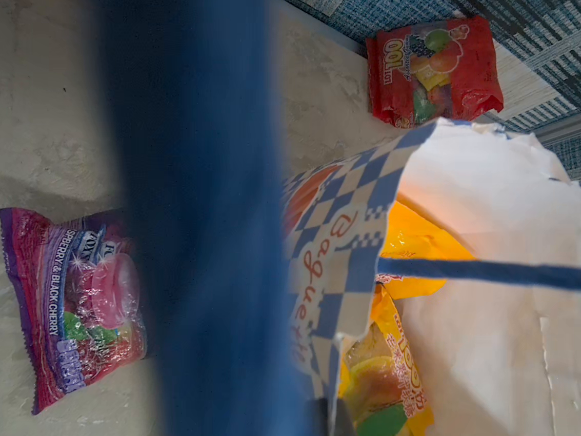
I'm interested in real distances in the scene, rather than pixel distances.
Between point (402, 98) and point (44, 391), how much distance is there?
1.540 ft

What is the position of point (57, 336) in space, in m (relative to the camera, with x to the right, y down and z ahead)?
(-0.164, 0.079, 0.263)

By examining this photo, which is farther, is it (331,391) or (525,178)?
(525,178)

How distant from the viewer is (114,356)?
0.275 meters

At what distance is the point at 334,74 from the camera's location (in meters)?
0.475

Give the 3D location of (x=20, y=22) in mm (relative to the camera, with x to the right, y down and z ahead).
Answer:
(-220, -151, 311)

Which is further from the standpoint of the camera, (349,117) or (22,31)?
(349,117)

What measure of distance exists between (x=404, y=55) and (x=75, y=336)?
0.477 m

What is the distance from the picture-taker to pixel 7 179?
11.36 inches

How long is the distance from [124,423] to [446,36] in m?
0.549

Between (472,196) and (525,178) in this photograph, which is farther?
(472,196)

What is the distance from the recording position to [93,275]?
26.9 centimetres

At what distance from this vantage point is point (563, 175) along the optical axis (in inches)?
6.87

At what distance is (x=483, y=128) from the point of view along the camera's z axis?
0.436 feet

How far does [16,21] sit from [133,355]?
273 mm

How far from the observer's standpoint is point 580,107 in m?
0.642

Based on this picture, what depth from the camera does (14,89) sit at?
0.987 feet

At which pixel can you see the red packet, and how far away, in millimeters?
(436, 71), 443 millimeters
